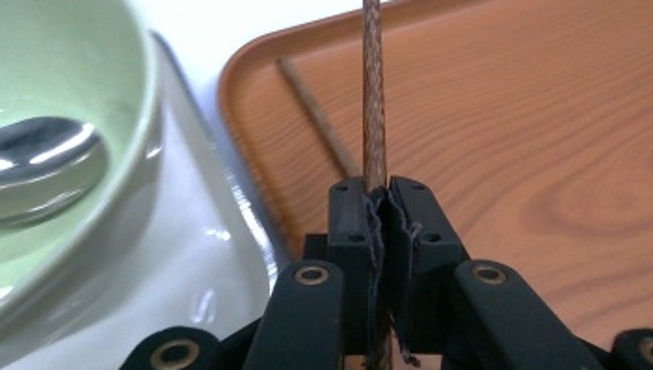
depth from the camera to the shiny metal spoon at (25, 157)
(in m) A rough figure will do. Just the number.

0.13

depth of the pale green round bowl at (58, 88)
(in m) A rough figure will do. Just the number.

0.14

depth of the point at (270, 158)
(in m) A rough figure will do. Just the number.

0.16

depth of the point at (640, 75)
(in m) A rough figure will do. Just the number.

0.20

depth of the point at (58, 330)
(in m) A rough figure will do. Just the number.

0.12

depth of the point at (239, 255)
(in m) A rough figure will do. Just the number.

0.14

